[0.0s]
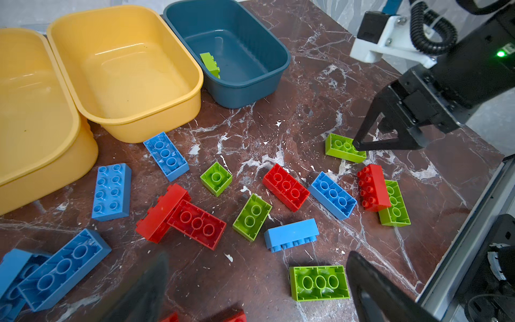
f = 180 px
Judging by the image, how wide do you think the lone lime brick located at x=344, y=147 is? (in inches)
1.6 inches.
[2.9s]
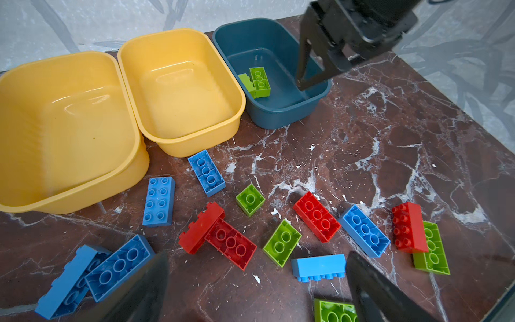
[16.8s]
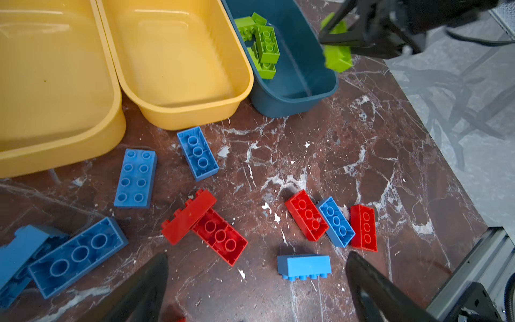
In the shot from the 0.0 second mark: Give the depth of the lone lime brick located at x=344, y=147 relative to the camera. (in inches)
12.3 inches.
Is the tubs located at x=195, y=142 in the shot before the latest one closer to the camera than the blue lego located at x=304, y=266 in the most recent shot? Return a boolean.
False
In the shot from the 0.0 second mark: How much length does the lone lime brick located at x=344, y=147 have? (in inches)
2.8 inches.
